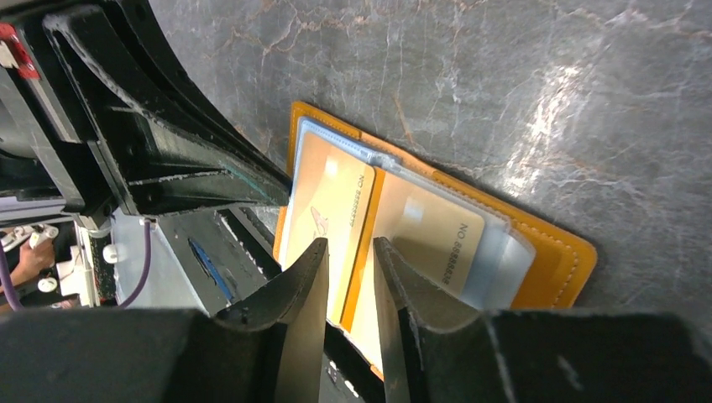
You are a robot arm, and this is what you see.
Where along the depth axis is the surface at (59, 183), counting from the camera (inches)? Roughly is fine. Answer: 7 in.
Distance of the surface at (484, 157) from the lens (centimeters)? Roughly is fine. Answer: 12 cm.
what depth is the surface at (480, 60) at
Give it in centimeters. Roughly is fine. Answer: 12 cm.
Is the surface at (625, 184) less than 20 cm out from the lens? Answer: Yes.
